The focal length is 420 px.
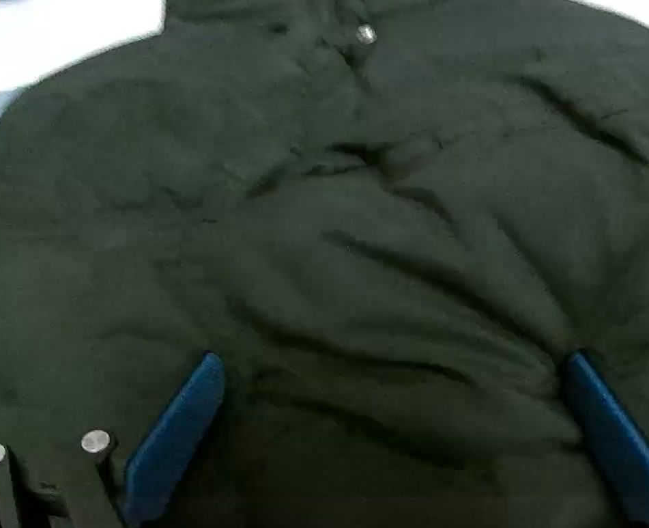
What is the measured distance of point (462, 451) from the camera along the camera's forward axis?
85 mm

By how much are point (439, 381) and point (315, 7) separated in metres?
0.205

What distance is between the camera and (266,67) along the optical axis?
178mm

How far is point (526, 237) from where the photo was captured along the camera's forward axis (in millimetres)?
104

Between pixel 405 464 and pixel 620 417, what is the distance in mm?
49

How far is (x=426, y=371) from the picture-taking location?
0.100m

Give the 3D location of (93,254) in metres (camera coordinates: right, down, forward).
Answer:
(-0.092, -0.002, 0.148)

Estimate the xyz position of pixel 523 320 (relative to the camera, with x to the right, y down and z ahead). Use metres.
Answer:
(0.050, 0.015, 0.098)

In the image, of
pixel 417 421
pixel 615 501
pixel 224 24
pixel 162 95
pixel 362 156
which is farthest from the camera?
pixel 224 24

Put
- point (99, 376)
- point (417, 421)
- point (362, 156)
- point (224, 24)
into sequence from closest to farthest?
point (417, 421) < point (99, 376) < point (362, 156) < point (224, 24)

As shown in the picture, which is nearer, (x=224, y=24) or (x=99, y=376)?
(x=99, y=376)

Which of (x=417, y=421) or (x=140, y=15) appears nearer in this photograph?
(x=417, y=421)

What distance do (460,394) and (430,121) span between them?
3.84 inches

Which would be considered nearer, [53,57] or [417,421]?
[417,421]

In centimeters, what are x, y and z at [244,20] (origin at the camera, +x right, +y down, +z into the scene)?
(-5.0, -13.5, 20.6)

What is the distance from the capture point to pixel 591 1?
0.813 ft

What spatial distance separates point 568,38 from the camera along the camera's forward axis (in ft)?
0.499

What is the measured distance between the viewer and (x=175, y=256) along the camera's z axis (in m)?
0.143

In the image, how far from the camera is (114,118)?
180 millimetres

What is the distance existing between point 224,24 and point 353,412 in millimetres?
213

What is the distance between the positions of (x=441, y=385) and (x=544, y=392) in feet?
0.090

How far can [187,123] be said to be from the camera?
17.1 cm

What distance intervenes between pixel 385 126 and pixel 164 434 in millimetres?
126
